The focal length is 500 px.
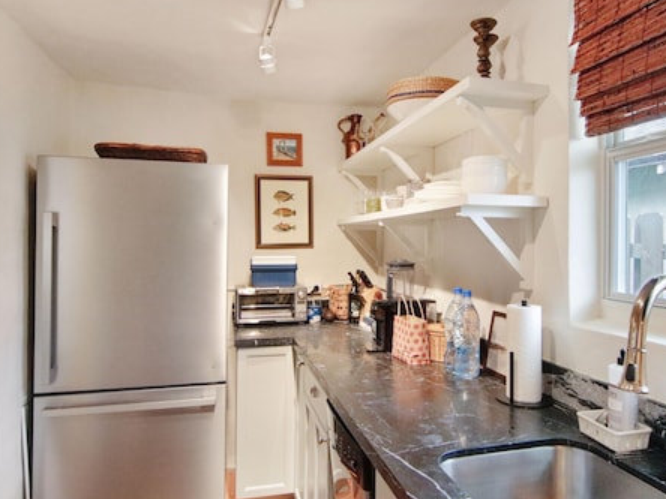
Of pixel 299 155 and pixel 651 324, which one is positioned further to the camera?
pixel 299 155

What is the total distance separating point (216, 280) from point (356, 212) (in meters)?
1.22

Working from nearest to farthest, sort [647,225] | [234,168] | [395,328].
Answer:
1. [647,225]
2. [395,328]
3. [234,168]

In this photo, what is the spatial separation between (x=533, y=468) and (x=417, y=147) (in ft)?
5.41

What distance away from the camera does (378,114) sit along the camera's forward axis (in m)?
3.22

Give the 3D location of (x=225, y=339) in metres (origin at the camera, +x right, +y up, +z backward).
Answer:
(-0.50, -0.43, -2.45)

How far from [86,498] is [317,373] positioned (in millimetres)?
1259

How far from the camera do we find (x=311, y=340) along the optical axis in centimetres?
249

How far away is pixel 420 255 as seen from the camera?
99.5 inches

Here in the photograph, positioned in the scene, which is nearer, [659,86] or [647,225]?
[659,86]

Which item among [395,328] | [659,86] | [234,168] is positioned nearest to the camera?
[659,86]

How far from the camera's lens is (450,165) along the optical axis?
91.5 inches

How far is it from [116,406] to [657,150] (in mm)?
2324

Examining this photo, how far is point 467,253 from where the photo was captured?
2.12m

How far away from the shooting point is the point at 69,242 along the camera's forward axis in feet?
7.46

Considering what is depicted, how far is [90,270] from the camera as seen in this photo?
229 cm

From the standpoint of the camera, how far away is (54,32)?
2268 millimetres

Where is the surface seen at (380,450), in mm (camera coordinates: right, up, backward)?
(118, -488, -1226)

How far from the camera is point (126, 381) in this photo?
2.34 metres

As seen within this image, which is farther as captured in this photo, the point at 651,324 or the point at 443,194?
the point at 443,194

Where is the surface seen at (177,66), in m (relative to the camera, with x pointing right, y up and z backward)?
(-0.80, 0.96, -2.65)

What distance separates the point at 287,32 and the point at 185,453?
1965 millimetres

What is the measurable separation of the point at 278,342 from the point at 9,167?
1.38 meters
